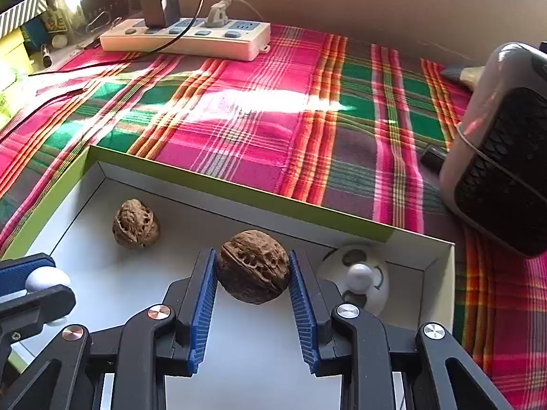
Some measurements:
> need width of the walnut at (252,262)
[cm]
2.8 centimeters
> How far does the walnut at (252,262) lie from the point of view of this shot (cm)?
10.5 centimeters
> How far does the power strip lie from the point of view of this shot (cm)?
30.5 centimeters
